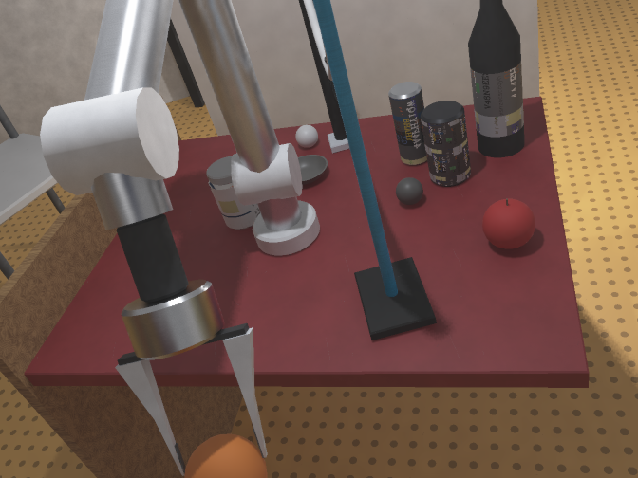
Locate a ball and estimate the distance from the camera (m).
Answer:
[307,136], 1.147 m

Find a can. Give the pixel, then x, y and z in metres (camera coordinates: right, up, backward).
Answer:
(408, 121), at (0.145, 0.189, -0.984)

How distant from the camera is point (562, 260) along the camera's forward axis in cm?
79.1

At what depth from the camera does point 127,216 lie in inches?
20.24

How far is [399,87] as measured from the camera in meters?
0.982

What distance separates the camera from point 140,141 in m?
0.489

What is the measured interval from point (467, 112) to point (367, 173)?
0.533m

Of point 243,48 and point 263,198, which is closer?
point 243,48

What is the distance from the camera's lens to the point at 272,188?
871 millimetres

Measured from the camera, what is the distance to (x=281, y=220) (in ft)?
3.022

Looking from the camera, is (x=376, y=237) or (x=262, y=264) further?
(x=262, y=264)

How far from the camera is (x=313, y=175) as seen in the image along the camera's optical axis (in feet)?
3.567

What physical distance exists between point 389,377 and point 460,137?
15.48 inches

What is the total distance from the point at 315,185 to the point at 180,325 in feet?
1.919

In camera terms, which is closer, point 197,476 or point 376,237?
point 197,476

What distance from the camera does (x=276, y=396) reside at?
5.033ft

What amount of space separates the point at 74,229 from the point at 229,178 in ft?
0.895

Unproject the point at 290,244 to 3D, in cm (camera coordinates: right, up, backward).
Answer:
(-4.4, -0.8, -92.3)

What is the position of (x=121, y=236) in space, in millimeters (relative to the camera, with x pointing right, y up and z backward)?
(-170, 2, -530)
